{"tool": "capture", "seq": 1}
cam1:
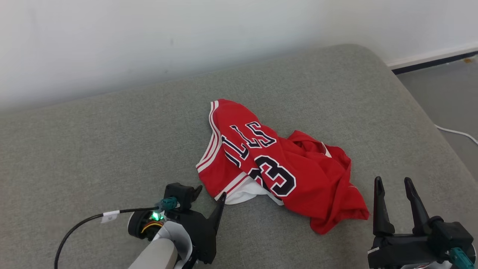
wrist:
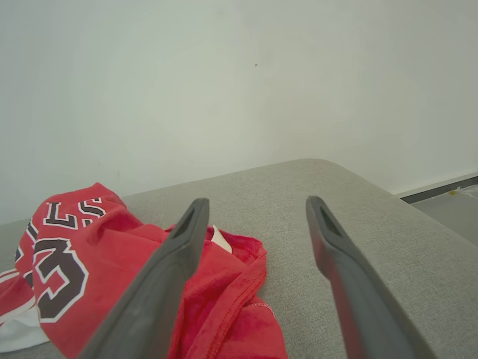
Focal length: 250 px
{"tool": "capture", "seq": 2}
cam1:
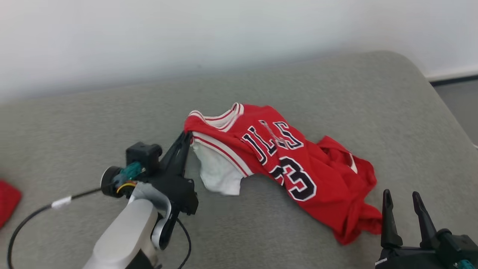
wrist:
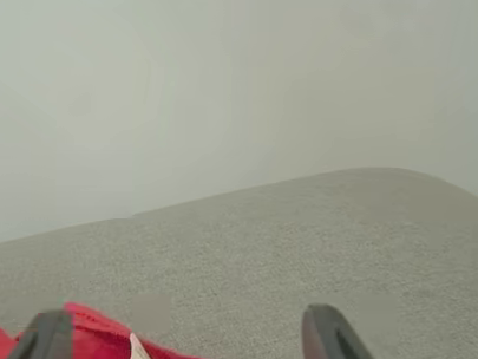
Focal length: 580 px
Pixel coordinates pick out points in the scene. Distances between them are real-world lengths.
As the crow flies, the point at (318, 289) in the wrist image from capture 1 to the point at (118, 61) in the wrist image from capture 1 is 611 mm.
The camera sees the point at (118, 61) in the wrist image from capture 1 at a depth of 580 mm.
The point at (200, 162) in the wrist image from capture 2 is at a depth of 682 mm.
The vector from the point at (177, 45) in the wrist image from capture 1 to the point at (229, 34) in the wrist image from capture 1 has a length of 121 mm.
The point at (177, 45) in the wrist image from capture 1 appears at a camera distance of 589 mm.
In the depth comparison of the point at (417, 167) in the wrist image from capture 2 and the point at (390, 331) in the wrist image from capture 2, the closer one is the point at (390, 331) in the wrist image from capture 2.
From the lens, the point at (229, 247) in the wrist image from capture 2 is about 399 mm away.
